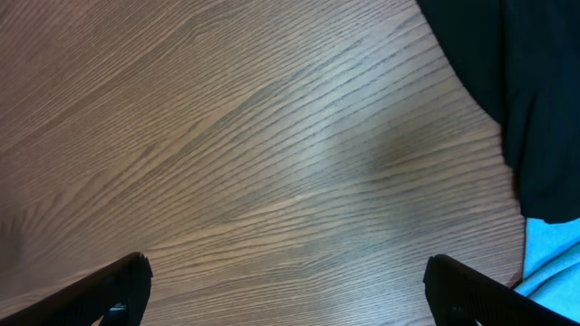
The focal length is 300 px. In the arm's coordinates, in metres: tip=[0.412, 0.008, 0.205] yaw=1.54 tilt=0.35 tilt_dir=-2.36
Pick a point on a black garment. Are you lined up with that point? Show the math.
Black garment: pixel (517, 81)
Going straight down, the gripper lands at: (342, 157)
Error right in the image: about 0.134 m
Error up in the image: about 0.071 m
Image right, in the arm's axes = (cos(yaw), sin(yaw)) = (cos(1.54), sin(1.54)) = (0.031, 1.000)
Image up, in the arm's axes = (-sin(yaw), cos(yaw)) = (-1.000, 0.031)
Move = error right * image right + error up * image up = 0.134 * (0.031, 1.000) + 0.071 * (-1.000, 0.031) = (-0.067, 0.136) m
New position = tip + move = (0.412, 0.008) + (-0.067, 0.136) = (0.345, 0.144) m
Distance to move = sqrt((-0.067)^2 + 0.136^2) = 0.152 m
Lined up (within 0.02 m)? 0.152 >= 0.02, so no
